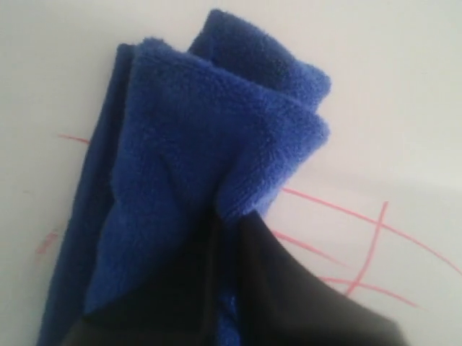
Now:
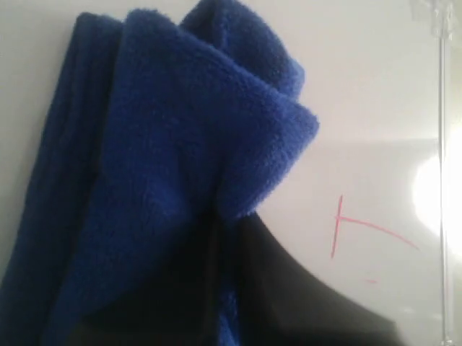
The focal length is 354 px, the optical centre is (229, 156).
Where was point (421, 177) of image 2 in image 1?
out of view
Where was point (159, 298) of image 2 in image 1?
on the gripper
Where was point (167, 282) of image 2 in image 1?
on the gripper
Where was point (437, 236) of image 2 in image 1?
out of view
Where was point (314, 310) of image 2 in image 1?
on the gripper
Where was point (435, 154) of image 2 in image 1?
out of view
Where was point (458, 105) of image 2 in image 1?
out of view
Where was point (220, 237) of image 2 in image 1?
on the gripper
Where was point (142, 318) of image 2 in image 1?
on the gripper
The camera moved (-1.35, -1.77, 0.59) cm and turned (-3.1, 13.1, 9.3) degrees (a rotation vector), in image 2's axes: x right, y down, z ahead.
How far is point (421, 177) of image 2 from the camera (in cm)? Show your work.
Match in image 1: out of view, so can't triangulate
Depth by eye ~ 27.3 cm
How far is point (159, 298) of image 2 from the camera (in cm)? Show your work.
Match in image 1: it moves with the camera, so can't triangulate
Depth by eye ~ 6.4 cm
